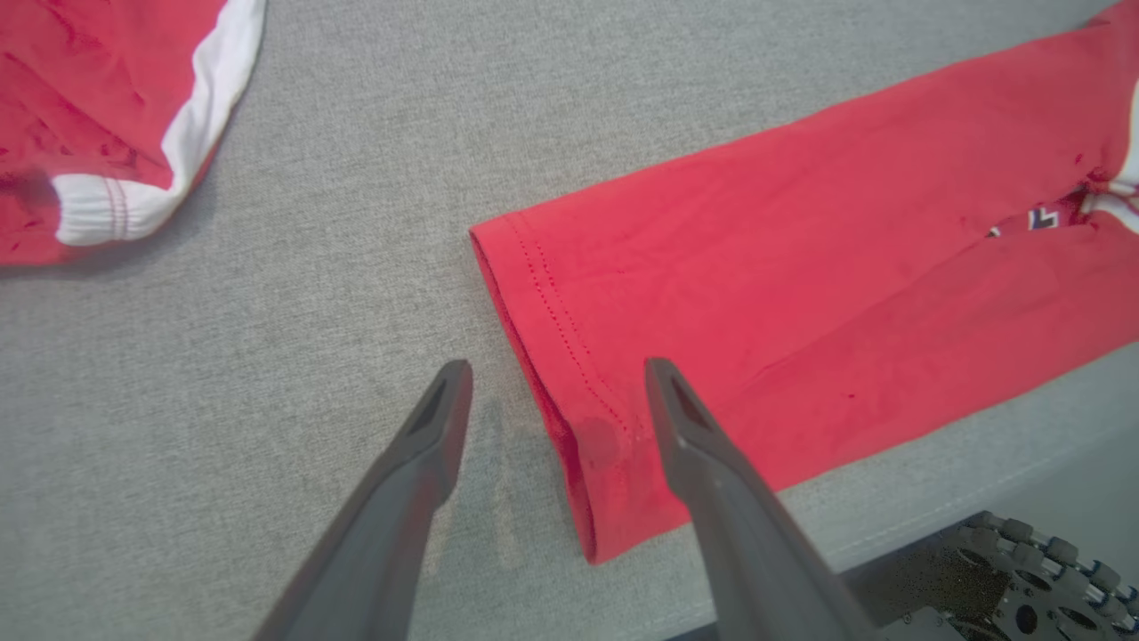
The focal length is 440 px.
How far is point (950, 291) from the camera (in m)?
0.177
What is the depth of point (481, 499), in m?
0.151
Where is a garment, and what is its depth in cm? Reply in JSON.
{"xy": [780, 261], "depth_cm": 16.6}
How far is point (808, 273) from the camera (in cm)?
16.8
